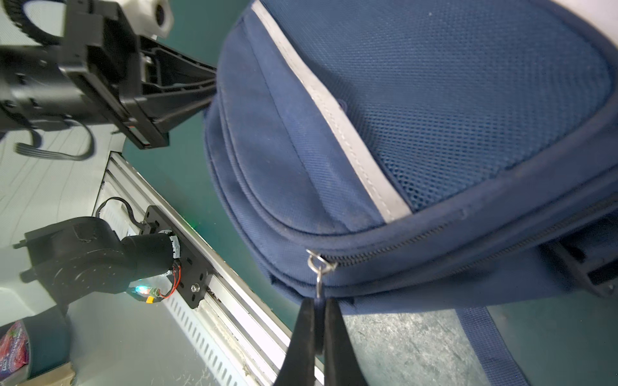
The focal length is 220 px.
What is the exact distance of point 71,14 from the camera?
0.487 ft

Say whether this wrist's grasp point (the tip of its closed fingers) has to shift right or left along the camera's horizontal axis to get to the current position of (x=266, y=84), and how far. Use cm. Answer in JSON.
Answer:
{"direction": "left", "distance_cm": 2.8}

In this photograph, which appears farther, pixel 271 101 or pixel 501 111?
pixel 271 101

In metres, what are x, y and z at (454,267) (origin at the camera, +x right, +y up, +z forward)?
(0.066, -0.032, 0.097)

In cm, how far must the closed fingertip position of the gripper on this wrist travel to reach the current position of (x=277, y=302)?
20.1

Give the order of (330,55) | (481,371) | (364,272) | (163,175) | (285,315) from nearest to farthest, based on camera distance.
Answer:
(364,272) → (330,55) → (481,371) → (285,315) → (163,175)

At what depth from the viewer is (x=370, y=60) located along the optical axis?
0.113 m

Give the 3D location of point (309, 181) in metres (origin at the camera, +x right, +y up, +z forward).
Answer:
(0.000, 0.005, 0.113)

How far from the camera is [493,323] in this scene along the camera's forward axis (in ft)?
0.588

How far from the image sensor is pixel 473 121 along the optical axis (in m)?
0.081

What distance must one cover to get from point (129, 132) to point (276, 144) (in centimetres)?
15.9

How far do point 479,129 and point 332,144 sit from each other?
0.056m

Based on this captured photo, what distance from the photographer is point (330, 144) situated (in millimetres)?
104

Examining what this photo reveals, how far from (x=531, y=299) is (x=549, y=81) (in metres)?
0.173

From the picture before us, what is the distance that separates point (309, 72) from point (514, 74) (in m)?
0.088

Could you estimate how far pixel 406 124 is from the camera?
9.2 cm

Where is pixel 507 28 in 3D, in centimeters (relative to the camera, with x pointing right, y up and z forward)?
(7.8, 6.0, 8.5)

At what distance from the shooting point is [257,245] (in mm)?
130

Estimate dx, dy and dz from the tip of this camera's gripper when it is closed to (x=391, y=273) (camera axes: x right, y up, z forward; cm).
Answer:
(3.9, 1.4, 0.8)

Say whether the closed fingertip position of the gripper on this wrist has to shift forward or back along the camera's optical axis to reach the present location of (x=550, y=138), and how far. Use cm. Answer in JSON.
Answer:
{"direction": "back", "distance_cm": 2.8}

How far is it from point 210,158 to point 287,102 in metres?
0.076

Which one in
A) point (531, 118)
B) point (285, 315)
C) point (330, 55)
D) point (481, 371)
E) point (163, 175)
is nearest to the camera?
point (531, 118)

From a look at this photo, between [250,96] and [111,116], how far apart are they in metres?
0.133

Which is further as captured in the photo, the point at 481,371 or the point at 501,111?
the point at 481,371

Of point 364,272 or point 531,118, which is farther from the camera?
point 364,272

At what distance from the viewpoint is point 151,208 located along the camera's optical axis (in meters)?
0.391

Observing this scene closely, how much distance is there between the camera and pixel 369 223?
0.091 metres
